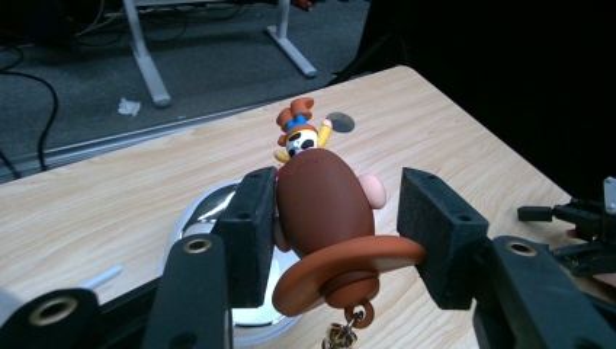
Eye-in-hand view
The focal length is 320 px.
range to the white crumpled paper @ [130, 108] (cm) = 132.7
